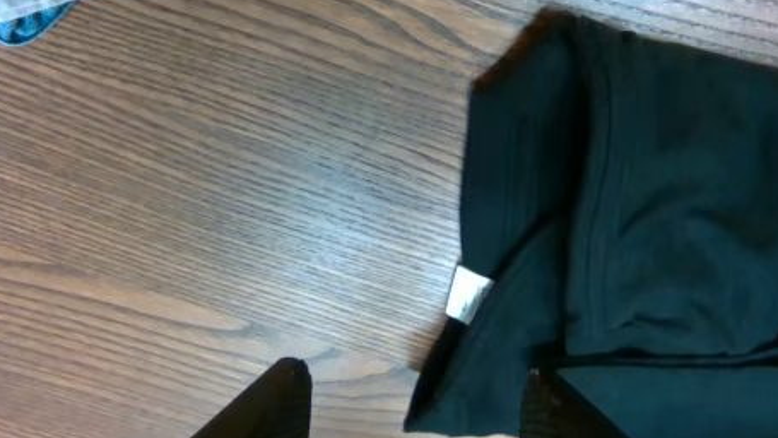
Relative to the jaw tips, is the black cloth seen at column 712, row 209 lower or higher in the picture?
Higher.
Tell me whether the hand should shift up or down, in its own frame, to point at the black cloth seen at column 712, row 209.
Down.
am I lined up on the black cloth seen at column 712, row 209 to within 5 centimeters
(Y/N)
N.
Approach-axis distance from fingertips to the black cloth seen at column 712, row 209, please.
About 103 millimeters.
